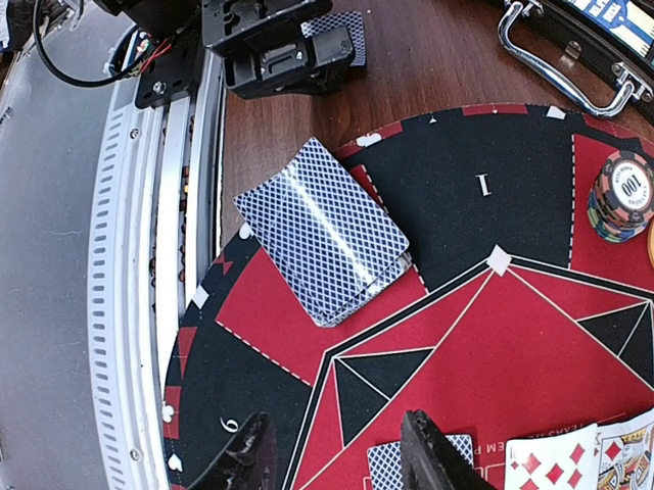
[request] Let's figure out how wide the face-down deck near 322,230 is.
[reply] ~6.1 cm
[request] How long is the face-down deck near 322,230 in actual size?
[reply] ~8.8 cm
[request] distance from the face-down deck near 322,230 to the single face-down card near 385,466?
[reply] ~14.1 cm
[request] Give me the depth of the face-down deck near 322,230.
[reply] ~18.3 cm
